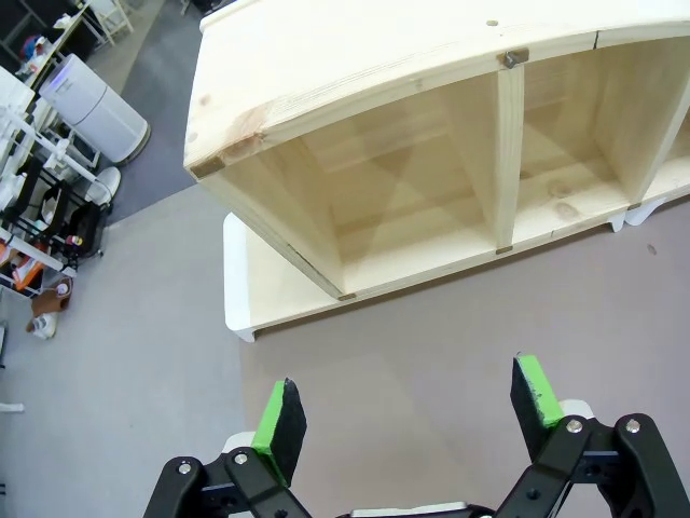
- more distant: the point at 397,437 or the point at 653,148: The point at 397,437
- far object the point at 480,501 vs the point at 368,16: The point at 480,501
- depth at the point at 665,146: 27.5 cm
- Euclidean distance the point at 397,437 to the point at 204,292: 119.6 cm
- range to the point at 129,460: 130.2 cm
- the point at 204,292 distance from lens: 145.7 cm
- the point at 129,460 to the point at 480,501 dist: 149.6 cm
